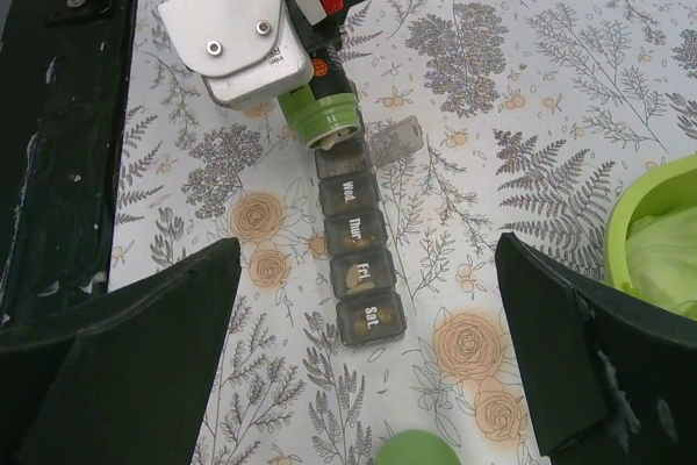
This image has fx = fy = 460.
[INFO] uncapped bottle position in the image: [320, 116]
